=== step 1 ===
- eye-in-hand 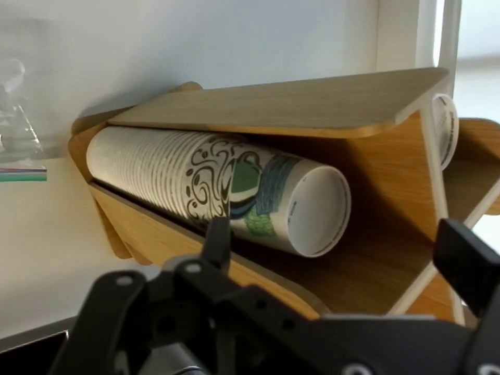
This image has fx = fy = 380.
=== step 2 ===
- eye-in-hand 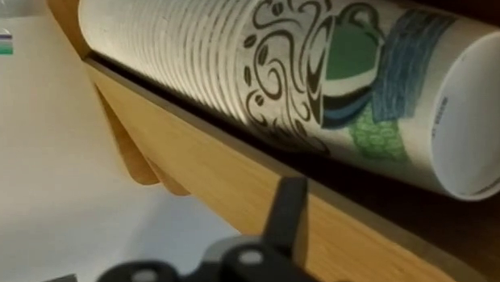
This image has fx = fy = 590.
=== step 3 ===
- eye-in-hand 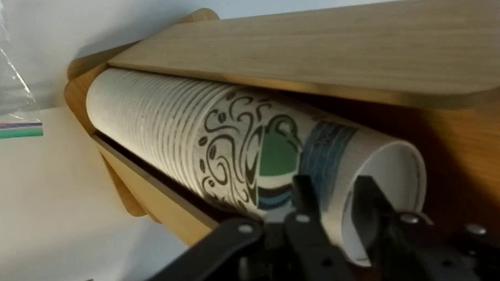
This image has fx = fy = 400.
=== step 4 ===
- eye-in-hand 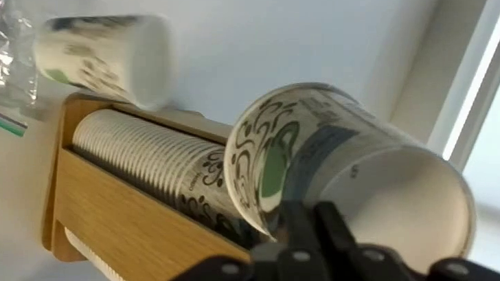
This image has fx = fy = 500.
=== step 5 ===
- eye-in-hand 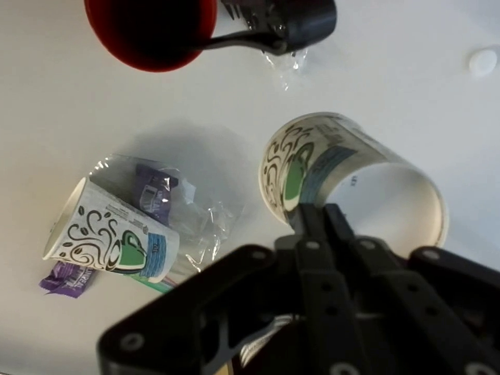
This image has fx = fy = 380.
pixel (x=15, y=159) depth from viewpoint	15 inches
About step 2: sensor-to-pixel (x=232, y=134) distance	12 inches
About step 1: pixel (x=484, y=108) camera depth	32 inches
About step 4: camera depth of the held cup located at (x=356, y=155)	7 inches
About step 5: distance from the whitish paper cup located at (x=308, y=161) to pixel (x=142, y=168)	11 inches
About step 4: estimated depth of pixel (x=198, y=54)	31 inches
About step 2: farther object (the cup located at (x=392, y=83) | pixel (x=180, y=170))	pixel (x=180, y=170)
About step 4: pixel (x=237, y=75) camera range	33 inches
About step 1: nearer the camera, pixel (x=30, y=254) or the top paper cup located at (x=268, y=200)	the top paper cup located at (x=268, y=200)
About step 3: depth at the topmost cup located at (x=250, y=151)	8 inches
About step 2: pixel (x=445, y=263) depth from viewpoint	6 inches
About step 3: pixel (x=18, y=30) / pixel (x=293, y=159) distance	15 inches
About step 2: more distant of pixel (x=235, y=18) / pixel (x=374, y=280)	pixel (x=235, y=18)
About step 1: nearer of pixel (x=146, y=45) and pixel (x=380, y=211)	pixel (x=380, y=211)
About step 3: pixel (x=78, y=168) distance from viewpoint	20 inches
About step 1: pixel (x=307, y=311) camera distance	8 inches
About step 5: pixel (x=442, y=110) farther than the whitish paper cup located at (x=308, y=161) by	11 inches
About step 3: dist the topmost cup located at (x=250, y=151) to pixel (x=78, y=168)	14 inches
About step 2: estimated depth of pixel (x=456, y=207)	9 inches
